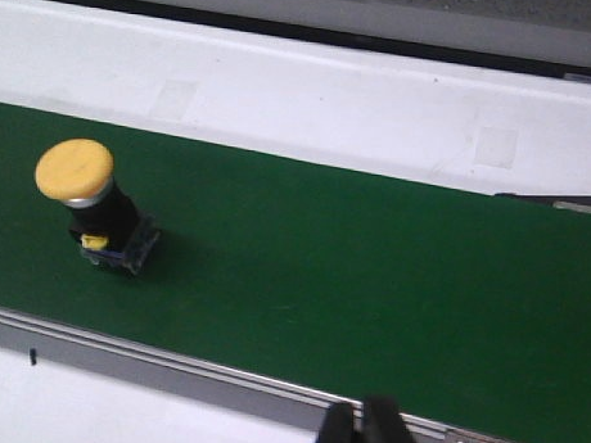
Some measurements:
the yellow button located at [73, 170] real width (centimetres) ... 3.7
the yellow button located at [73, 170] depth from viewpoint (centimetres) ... 31.8
